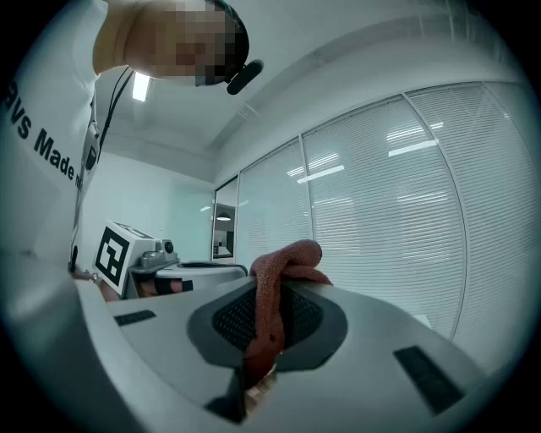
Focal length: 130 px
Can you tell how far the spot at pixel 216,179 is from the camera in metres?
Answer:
2.34 metres.
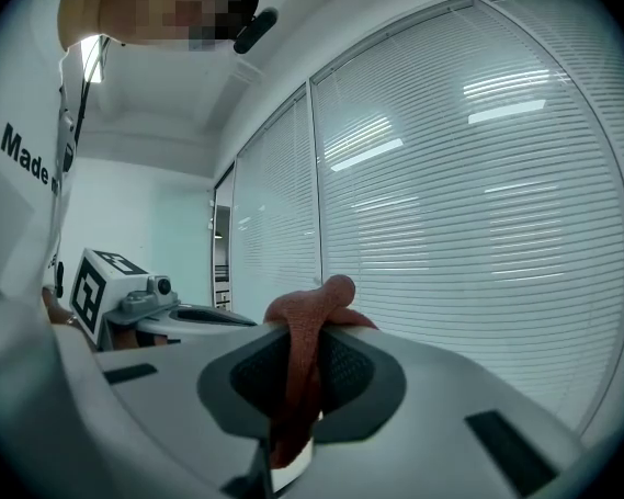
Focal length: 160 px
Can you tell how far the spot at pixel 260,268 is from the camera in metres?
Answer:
1.08 metres.
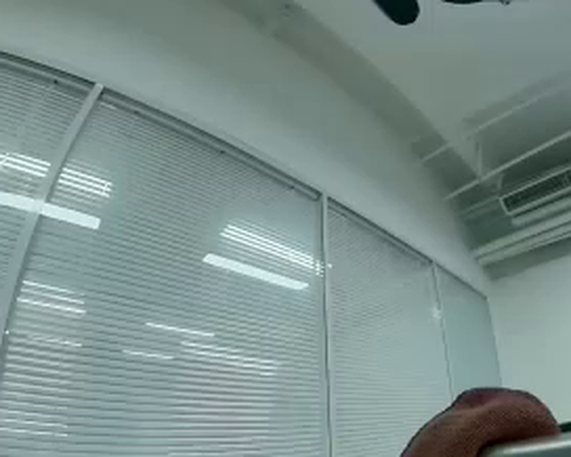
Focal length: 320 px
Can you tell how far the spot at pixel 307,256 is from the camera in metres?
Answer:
1.42 metres.
